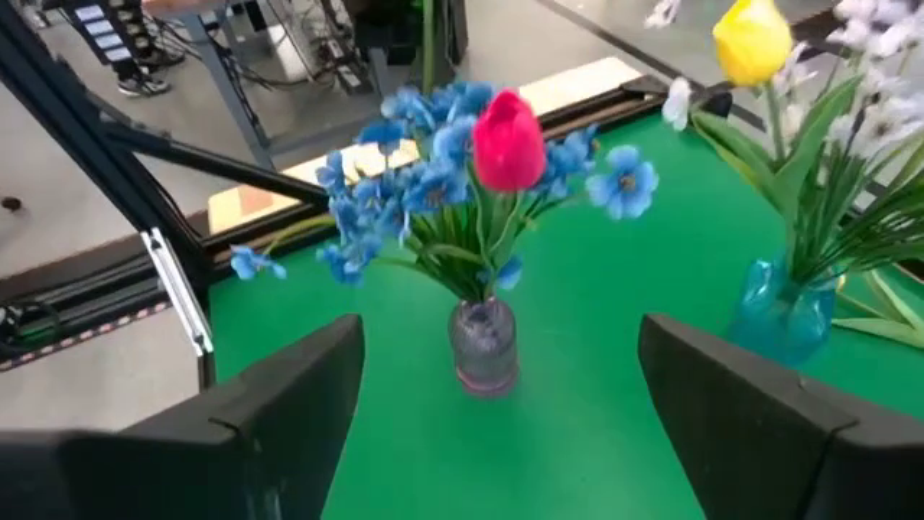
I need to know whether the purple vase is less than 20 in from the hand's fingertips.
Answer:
yes
